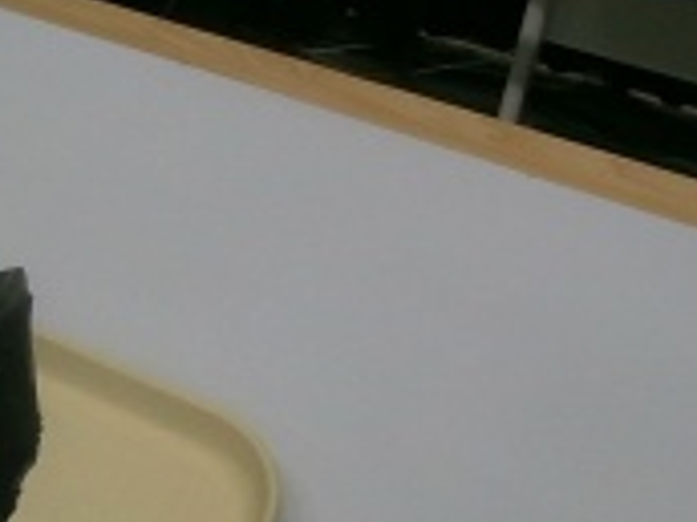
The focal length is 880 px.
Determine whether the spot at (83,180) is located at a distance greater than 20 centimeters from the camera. Yes.
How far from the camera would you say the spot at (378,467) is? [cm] Somewhere near 27.3 centimeters.
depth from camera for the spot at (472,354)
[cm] I'd estimate 32.5 centimeters.
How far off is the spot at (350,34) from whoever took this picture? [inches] 75.6 inches.
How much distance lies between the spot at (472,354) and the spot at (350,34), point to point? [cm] Straight line: 167.9 centimeters.
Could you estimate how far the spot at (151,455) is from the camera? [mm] Approximately 260 millimeters.
